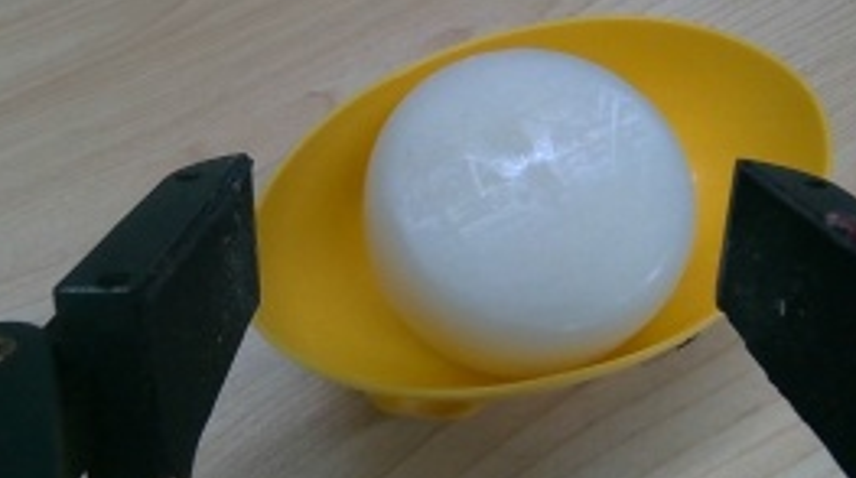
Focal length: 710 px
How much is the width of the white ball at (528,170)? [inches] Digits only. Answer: 2.4
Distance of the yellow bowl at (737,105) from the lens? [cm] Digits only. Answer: 16.3
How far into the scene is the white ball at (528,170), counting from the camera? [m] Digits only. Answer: 0.133
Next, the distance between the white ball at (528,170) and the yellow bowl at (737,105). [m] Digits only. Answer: 0.063
